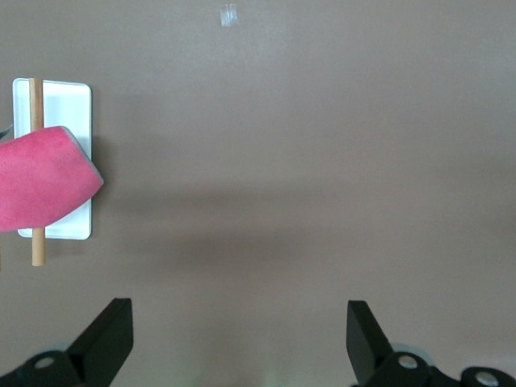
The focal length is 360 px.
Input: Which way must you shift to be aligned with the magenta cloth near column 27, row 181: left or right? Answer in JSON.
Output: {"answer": "left"}
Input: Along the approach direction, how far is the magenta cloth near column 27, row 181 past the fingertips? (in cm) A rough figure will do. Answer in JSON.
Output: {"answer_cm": 27}
